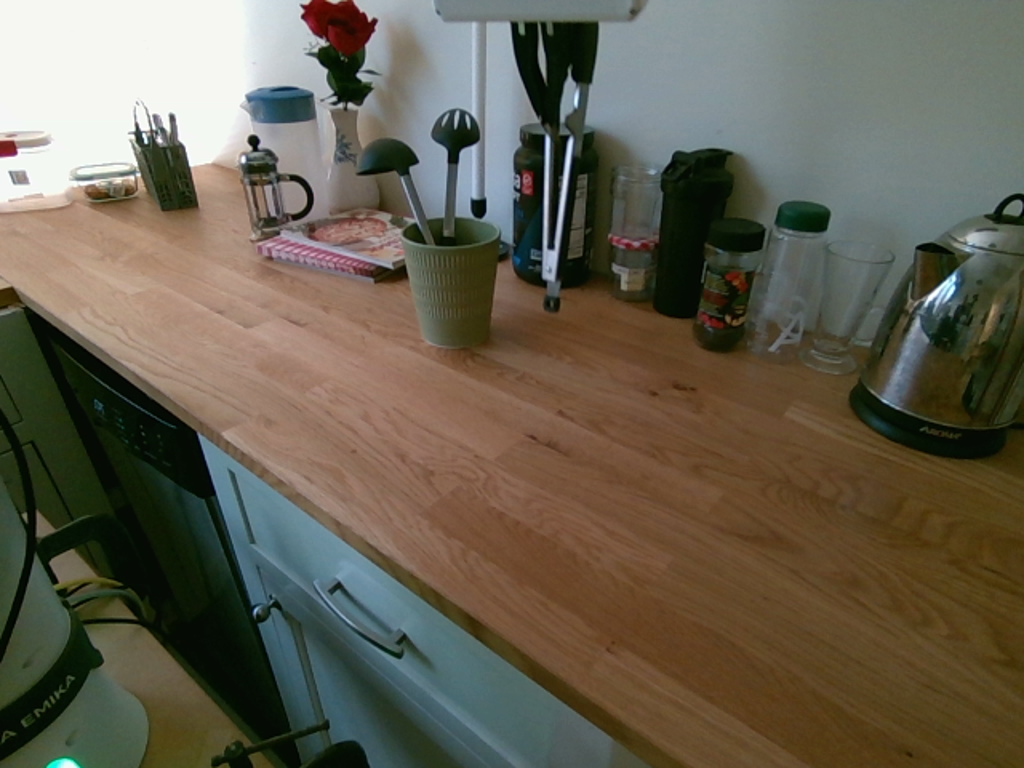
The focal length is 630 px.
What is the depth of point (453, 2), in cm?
58.8
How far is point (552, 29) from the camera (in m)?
0.577
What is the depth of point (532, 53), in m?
0.599
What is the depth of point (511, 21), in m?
0.587
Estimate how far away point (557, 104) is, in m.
0.640
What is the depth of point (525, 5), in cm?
56.5
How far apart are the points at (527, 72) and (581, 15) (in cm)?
8.0
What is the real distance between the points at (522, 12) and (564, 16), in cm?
4.0
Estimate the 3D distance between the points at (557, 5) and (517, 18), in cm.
4.1
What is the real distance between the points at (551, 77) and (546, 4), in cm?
6.5
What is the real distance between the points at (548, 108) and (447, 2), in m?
0.133
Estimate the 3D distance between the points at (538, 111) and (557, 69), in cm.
4.5
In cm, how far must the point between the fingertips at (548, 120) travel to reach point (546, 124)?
1.2
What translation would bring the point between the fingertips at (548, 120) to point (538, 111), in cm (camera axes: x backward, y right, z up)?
1.5, -1.1, 0.3
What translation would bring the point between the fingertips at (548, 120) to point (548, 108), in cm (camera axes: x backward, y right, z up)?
2.2, -0.1, 0.4
